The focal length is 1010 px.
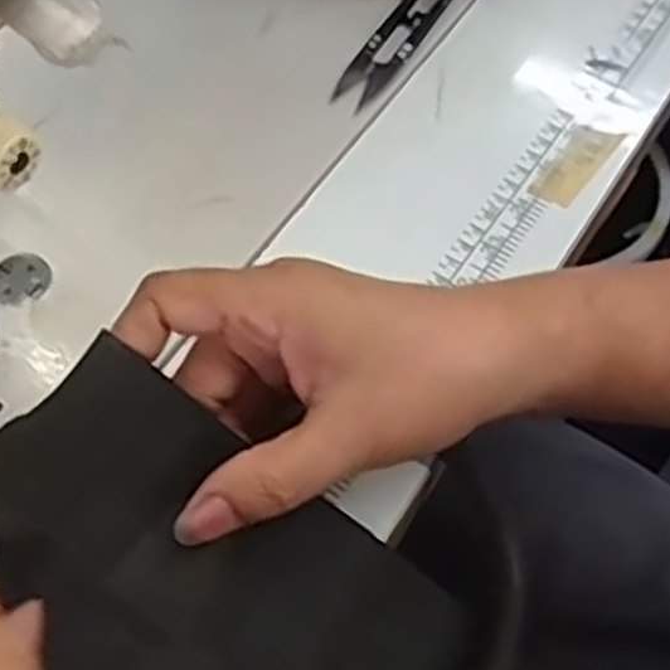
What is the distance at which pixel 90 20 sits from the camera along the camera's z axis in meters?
0.293

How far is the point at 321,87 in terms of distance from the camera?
1.502 ft

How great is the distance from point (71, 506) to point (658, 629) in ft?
1.059

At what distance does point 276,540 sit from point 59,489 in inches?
2.86

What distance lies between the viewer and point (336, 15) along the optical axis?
491mm

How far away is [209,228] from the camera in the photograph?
1.376ft

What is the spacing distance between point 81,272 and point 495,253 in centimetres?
16.9

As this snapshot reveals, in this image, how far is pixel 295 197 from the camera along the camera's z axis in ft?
1.411

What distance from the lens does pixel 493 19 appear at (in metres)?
0.478

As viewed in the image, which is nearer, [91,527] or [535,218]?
[91,527]

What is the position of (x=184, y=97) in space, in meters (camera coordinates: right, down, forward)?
(-0.067, -0.106, 0.448)

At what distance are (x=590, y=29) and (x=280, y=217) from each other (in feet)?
0.597

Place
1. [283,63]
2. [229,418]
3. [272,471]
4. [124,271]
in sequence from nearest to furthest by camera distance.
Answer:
[272,471] → [229,418] → [124,271] → [283,63]

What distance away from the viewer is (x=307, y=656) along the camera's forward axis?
1.072 feet

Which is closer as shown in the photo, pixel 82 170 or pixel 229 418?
pixel 229 418

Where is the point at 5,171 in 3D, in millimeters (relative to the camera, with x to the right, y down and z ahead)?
(-91, -45, 277)

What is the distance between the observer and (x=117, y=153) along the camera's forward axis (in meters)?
0.435

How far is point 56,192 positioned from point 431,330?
0.644ft

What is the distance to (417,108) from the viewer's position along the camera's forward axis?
45.1cm

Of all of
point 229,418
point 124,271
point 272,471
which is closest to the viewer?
point 272,471

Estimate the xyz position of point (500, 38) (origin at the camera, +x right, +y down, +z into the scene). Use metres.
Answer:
(0.079, -0.142, 0.473)

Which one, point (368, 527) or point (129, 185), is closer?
point (368, 527)

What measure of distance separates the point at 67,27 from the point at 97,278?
137 mm
